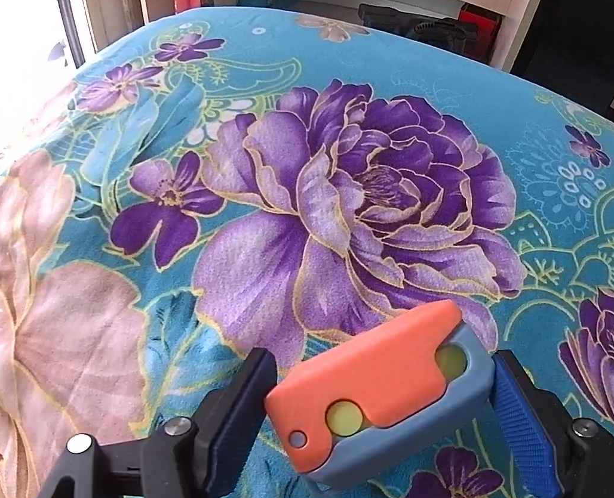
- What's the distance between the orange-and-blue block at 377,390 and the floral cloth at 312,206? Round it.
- 12 centimeters
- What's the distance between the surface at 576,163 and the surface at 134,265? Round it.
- 30 centimeters
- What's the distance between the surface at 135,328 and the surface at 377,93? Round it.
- 22 centimeters
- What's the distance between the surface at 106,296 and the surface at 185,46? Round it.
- 25 centimeters
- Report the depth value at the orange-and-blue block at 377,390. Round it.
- 10 centimeters
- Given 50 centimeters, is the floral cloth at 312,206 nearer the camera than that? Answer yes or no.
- yes
